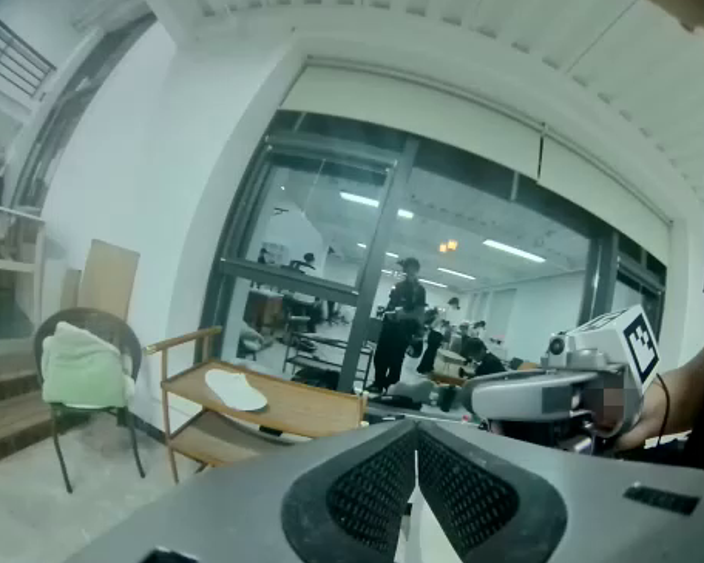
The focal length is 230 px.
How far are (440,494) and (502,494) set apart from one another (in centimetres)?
3.9

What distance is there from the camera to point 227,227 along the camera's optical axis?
155.2 cm

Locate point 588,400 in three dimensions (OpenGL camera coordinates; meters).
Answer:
(0.174, -0.087, -0.103)

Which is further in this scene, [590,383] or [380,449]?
[590,383]

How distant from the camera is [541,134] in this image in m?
1.282

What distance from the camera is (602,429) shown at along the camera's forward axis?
0.092m

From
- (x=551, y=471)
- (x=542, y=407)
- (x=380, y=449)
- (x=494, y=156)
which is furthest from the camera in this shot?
(x=494, y=156)

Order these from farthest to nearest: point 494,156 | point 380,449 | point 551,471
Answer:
point 494,156
point 380,449
point 551,471

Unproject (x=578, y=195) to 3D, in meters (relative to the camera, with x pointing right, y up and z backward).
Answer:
(1.805, 0.809, -1.333)

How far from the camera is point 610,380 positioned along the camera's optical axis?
0.322 ft

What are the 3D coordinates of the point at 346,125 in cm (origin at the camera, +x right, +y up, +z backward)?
(-7.4, 101.6, -142.8)

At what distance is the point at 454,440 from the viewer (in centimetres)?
7.0

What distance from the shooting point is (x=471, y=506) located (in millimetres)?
50

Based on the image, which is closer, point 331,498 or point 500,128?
point 331,498

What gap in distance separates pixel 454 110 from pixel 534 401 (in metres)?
1.892

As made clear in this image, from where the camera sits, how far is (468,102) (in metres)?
1.369

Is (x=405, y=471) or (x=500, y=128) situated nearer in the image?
(x=405, y=471)

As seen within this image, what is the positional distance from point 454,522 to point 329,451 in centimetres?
5.8

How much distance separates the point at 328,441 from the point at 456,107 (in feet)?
6.457

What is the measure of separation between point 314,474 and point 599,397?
20.4cm

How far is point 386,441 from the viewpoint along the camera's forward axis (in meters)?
0.076

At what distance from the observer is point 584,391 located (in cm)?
10.6

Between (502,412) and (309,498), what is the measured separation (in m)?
0.130
